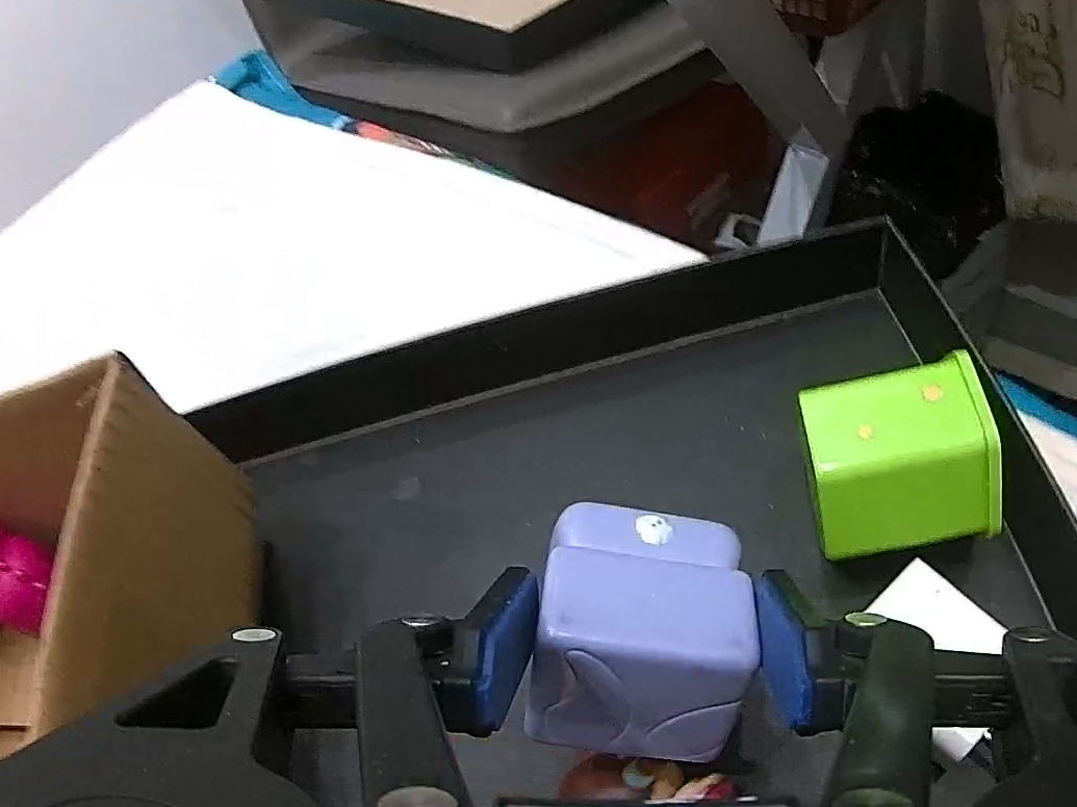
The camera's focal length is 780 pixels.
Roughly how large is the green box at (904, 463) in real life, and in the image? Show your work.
Physical span ≈ 4.6 cm
Endpoints: (890, 372), (918, 546)
Apparent span = √((918 - 890)² + (546 - 372)²) = 176 px
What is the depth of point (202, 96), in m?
0.553
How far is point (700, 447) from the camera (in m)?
0.246
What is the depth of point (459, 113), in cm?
47.3
